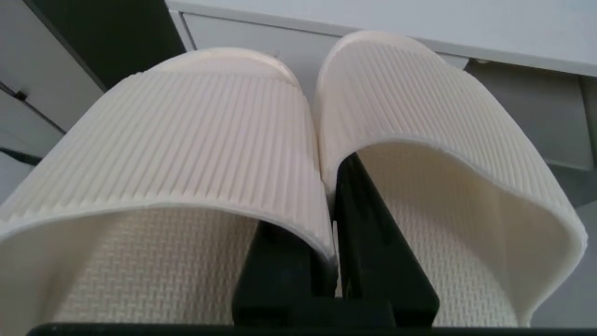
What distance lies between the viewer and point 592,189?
1.428 feet

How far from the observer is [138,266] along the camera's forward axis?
134 mm

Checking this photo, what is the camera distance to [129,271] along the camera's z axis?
13.1 cm

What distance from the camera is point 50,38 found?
0.396 meters

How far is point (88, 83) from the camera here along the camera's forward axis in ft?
1.485

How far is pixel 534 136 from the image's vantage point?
1.704 ft
